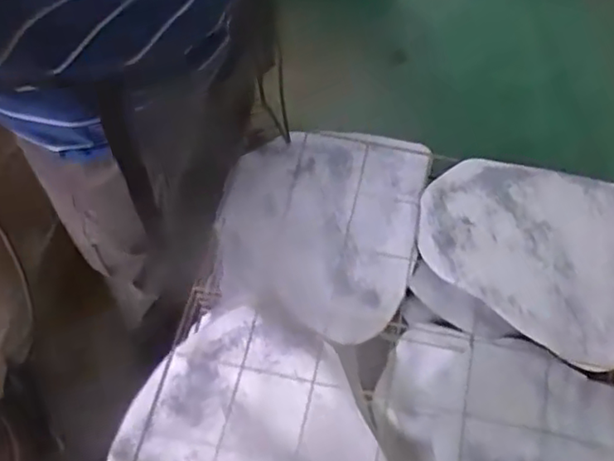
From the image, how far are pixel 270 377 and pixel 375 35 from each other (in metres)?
1.987

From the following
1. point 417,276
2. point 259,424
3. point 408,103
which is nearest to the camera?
point 259,424

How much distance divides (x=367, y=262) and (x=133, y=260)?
1.088 feet

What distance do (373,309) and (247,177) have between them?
289mm

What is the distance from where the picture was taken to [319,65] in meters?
2.649

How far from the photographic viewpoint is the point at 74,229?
824mm

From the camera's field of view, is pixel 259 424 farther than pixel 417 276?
No

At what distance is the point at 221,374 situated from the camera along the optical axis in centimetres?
84.7

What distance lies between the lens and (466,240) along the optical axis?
91.5cm

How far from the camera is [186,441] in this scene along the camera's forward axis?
792 mm

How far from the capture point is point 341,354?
868 mm

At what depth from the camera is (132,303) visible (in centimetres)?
101.1

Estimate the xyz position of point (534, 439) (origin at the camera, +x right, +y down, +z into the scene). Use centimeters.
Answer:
(29.1, 26.9, 80.5)

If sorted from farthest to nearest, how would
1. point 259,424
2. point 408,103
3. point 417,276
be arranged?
1. point 408,103
2. point 417,276
3. point 259,424

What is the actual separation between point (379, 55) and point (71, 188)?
6.532ft

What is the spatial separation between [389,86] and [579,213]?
169.0 cm

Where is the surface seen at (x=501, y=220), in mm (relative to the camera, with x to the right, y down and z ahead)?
(289, -14, 933)

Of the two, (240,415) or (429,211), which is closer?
(240,415)

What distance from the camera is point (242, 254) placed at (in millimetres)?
946

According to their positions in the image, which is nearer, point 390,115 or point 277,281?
point 277,281

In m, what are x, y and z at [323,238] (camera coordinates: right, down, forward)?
(0.025, 0.012, 0.958)

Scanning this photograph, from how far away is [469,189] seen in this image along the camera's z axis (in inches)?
37.67

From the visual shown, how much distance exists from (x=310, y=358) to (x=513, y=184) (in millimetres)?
416
